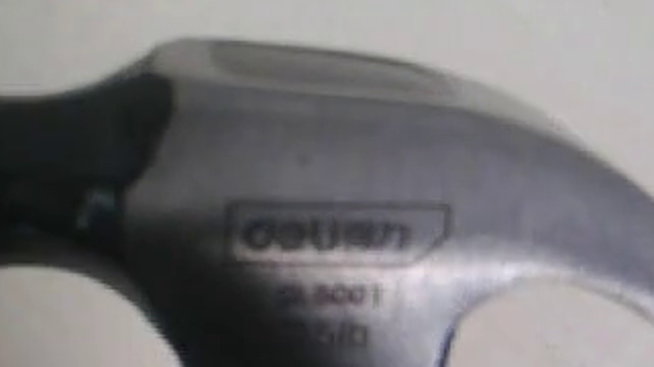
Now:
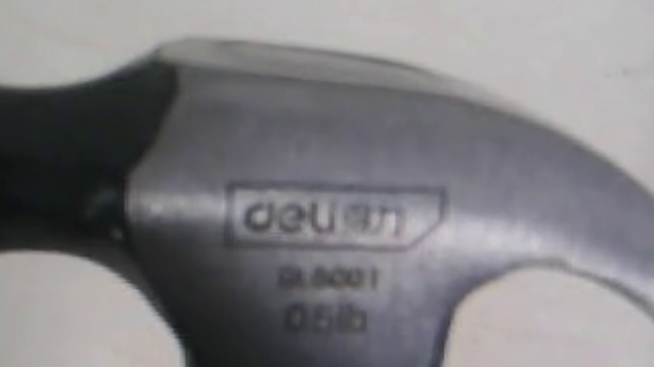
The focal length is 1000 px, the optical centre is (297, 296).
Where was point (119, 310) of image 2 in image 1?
hidden
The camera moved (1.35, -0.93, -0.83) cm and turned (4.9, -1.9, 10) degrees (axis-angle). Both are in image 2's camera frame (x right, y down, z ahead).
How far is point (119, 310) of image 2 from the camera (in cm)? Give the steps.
Same point in image 1: hidden, so can't triangulate
Depth by eye: about 16.6 cm
